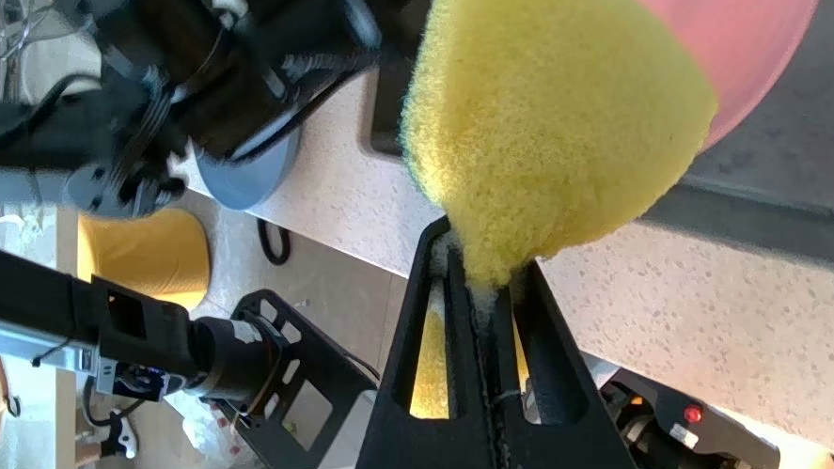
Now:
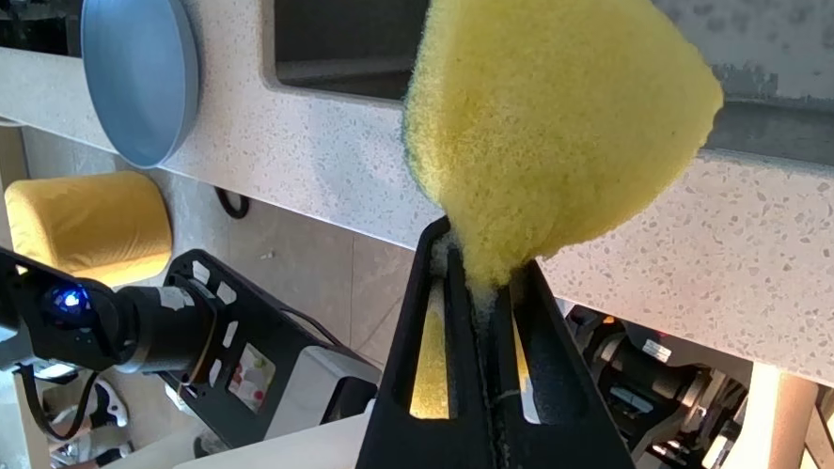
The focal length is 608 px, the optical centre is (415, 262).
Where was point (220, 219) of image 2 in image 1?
[260, 263]
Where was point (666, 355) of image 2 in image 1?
[693, 441]
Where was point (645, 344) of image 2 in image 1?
[672, 428]
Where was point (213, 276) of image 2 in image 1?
[280, 316]
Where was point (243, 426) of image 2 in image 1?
[294, 458]
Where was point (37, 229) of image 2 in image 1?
[89, 255]
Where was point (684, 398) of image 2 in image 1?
out of view
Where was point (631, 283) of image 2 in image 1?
[688, 358]
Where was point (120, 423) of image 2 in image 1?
[129, 455]
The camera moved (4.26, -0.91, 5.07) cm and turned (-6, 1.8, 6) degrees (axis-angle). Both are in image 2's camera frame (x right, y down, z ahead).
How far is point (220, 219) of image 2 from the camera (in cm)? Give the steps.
Same point in image 1: (260, 263)
Lens distortion: small
With the camera's turn undone = (260, 263) rotated by (6, -1.8, -6) degrees = (236, 216)
Parallax in x = 236 - 220 = 16 px
Pixels from centre = 236 - 415 = -179 px
Depth = (focal length * move right - pixels from centre * move ahead) / parallax = (608 * 4.26 - (-179) * 5.07) / 16 = (2590.08 - (-907.53)) / 16 = 3497.61 / 16 = 218.6 cm
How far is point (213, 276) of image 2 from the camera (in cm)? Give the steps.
Same point in image 1: (280, 316)
Lens distortion: small
With the camera's turn undone = (280, 316) rotated by (6, -1.8, -6) degrees = (264, 267)
Parallax in x = 264 - 213 = 51 px
Pixels from centre = 264 - 415 = -151 px
Depth = (focal length * move right - pixels from centre * move ahead) / parallax = (608 * 4.26 - (-151) * 5.07) / 51 = (2590.08 - (-765.57)) / 51 = 3355.65 / 51 = 65.8 cm
